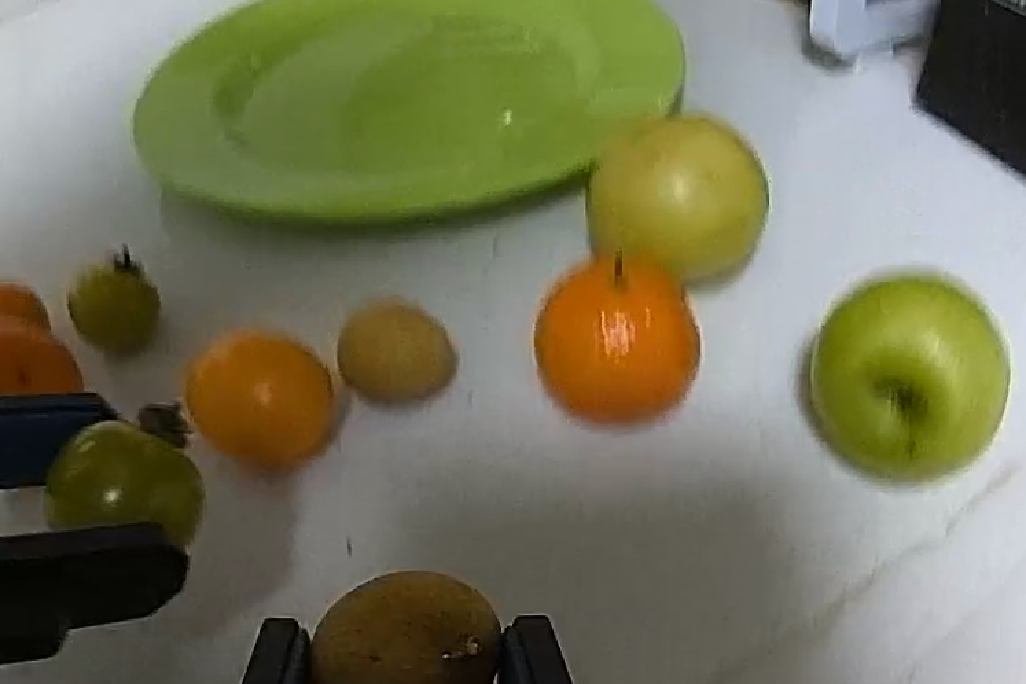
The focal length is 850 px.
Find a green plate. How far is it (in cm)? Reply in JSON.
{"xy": [394, 95], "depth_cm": 32.4}
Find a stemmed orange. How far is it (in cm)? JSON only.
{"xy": [614, 338], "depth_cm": 18.9}
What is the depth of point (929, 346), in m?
0.156
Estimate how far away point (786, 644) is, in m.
0.164
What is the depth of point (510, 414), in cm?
21.6
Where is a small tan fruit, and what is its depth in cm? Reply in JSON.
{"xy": [394, 349], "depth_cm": 20.9}
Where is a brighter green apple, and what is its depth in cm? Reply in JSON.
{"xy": [911, 372], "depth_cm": 15.9}
